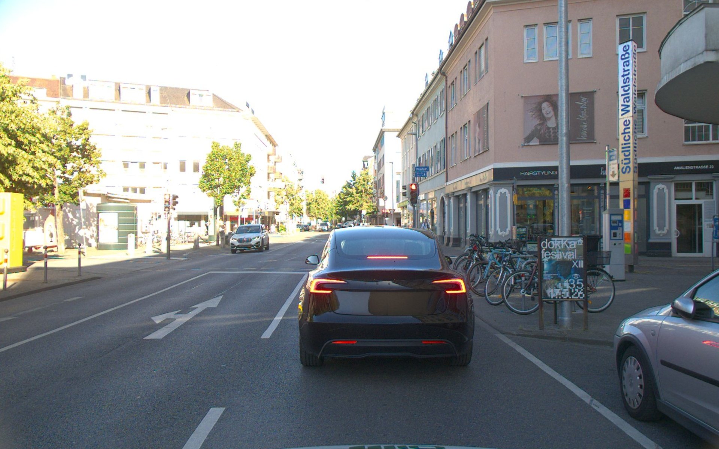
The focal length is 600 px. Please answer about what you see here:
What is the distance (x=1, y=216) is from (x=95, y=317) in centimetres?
1142

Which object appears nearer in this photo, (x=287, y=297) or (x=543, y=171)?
(x=287, y=297)

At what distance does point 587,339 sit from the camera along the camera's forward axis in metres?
8.00

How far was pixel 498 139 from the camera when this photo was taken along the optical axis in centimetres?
2737

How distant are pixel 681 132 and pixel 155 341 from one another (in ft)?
78.2

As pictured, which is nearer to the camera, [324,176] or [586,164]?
[586,164]

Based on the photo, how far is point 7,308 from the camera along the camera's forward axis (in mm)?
12317

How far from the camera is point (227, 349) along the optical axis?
7.26 m

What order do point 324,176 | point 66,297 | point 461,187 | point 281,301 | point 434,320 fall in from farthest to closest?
point 324,176 → point 461,187 → point 66,297 → point 281,301 → point 434,320

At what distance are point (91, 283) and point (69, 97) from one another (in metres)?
68.4

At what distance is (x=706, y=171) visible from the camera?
24.7 metres

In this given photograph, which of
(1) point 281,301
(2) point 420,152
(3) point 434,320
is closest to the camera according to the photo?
(3) point 434,320

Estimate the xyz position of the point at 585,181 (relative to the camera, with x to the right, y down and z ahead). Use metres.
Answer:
(9.51, -1.64, 26.20)

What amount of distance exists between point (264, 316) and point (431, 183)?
37.9m

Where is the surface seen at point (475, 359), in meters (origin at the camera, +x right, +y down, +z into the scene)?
(1.15, 1.39, 6.34)

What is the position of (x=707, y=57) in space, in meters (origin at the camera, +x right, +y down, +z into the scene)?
(4.95, -2.25, 8.75)

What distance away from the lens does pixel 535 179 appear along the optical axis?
26856mm

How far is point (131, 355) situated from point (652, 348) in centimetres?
550

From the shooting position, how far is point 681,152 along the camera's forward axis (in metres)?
25.0

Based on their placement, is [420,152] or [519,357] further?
[420,152]

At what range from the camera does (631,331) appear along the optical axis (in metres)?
5.02

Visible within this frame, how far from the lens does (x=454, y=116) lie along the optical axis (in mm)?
37100

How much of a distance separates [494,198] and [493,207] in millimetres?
371
